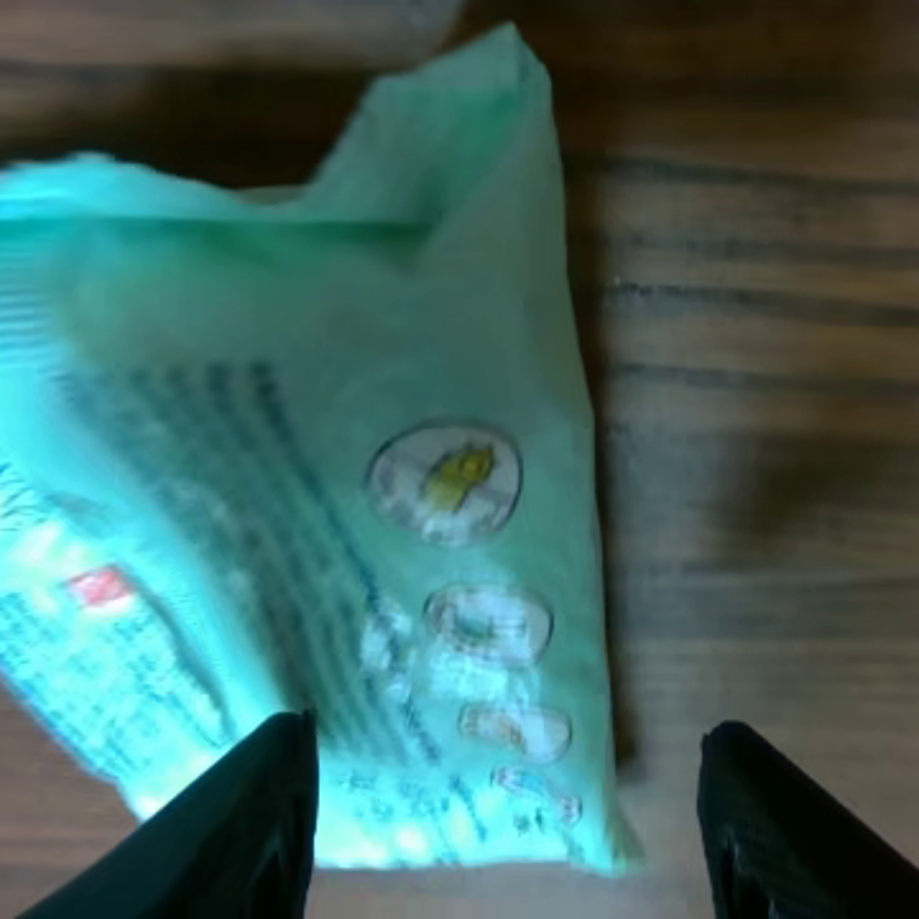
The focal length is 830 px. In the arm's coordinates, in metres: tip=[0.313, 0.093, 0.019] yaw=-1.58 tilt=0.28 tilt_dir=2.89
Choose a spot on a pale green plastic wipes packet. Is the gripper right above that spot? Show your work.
Pale green plastic wipes packet: pixel (185, 412)
Going straight down, the gripper lands at: (518, 721)
Offset right in the image ~ -0.028 m
Offset up in the image ~ 0.045 m
Image right, in the arm's axes = (cos(yaw), sin(yaw)) = (cos(-1.58), sin(-1.58)) = (-0.009, -1.000)
Image up, in the arm's axes = (-sin(yaw), cos(yaw)) = (1.000, -0.009)
Move = offset right * image right + offset up * image up = -0.028 * (-0.009, -1.000) + 0.045 * (1.000, -0.009) = (0.045, 0.028) m
Target = tip + move = (0.313, 0.093) + (0.045, 0.028) = (0.358, 0.121) m
Distance to move = sqrt(0.045**2 + 0.028**2) = 0.053 m
Lined up (within 0.02 m)? 0.053 >= 0.02, so no
